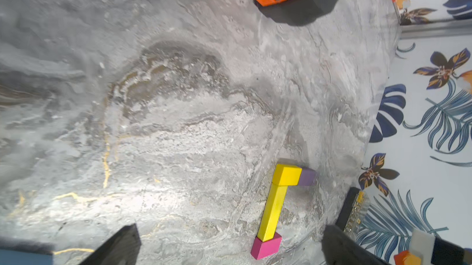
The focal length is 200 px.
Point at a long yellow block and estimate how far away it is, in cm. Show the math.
Position in the image: (276, 197)
Edges: (263, 241), (279, 185)
Apparent size = sqrt((279 - 263)^2 + (241 - 185)^2) = 58 px
Real size ≈ 8.9 cm
Depth = focal length * real size / apparent size = 200 * 8.9 / 58 = 30.7 cm
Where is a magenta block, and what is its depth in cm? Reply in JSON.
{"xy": [266, 248], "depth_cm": 32.3}
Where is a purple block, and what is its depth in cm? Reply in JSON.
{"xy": [307, 178], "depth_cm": 36.5}
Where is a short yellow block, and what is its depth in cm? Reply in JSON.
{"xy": [288, 173], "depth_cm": 31.7}
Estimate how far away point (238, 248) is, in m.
0.298
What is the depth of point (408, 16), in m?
0.611
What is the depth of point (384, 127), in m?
0.674
